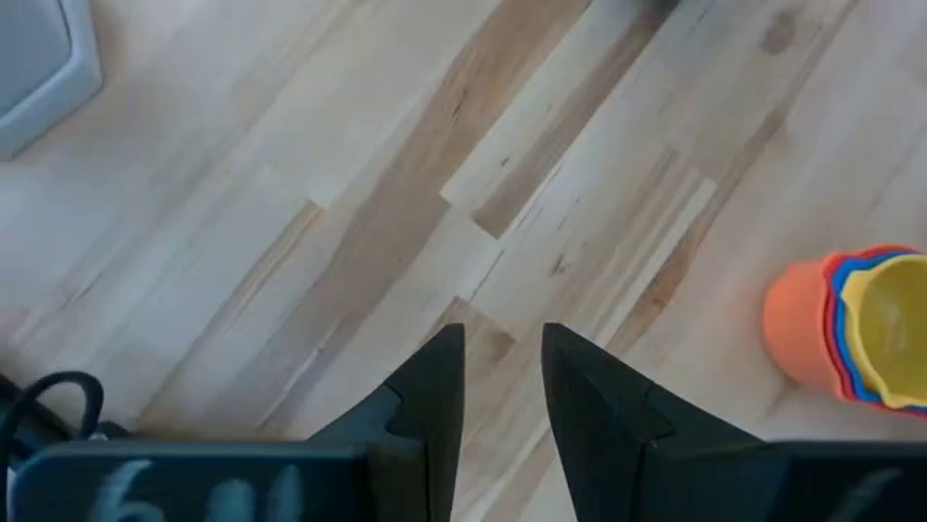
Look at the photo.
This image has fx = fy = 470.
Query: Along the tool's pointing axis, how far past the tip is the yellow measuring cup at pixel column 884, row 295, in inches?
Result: I'd say 5.3 in.
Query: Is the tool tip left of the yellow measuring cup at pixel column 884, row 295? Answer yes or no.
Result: Yes
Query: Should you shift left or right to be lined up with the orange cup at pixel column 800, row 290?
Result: The orange cup at pixel column 800, row 290? right.
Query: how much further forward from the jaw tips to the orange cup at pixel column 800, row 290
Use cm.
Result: Around 13.7 cm forward.
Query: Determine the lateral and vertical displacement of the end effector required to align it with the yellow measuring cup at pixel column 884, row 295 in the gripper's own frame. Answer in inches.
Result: It's 8.5 in right and 1.8 in down in the gripper's frame.
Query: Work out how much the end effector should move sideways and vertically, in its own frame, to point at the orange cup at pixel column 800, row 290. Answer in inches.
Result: In the tool frame, pointing the fingers straight at the orange cup at pixel column 800, row 290 calls for a shift of 6.7 in right and 1.7 in down.
